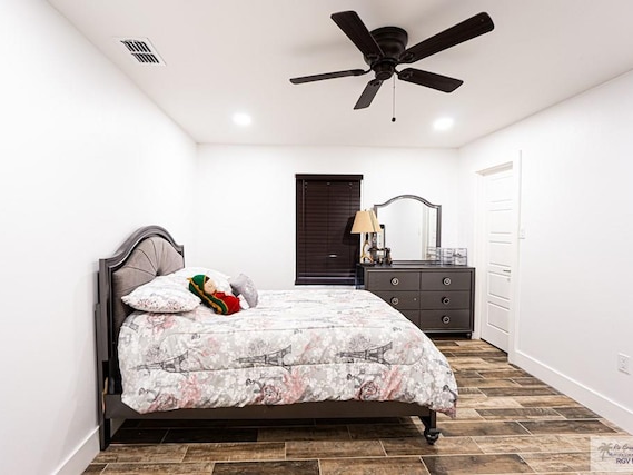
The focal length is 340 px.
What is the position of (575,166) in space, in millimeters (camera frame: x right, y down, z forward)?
(2134, -586, 2823)

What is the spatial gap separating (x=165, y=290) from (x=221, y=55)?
1.54 meters

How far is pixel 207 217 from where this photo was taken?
4.46 m

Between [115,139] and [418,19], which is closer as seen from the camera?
[418,19]

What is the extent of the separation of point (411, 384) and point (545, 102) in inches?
104

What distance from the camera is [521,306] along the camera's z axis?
3.45 m

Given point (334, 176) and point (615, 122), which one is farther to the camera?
point (334, 176)

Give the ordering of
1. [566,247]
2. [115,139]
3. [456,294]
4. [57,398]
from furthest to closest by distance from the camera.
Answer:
[456,294] → [566,247] → [115,139] → [57,398]

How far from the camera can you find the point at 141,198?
273 centimetres

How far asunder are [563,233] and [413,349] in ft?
6.06

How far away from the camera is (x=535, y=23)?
1.82m

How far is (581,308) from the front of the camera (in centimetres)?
276

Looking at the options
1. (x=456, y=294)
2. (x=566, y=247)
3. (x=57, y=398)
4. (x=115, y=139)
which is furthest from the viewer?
(x=456, y=294)

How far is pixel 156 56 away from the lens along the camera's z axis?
219 cm

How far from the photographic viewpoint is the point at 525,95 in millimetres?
2794

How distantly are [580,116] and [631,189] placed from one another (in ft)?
2.52

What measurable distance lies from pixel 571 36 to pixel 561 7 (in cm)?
34

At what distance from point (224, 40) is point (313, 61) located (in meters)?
0.58

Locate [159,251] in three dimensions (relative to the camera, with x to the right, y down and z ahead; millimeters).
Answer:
(-1273, 118, 2787)

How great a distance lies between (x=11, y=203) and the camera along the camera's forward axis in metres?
1.44

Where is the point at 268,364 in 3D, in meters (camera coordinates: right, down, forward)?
(-0.29, 0.78, 2.10)

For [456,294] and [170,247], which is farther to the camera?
[456,294]

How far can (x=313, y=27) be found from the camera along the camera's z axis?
188 centimetres
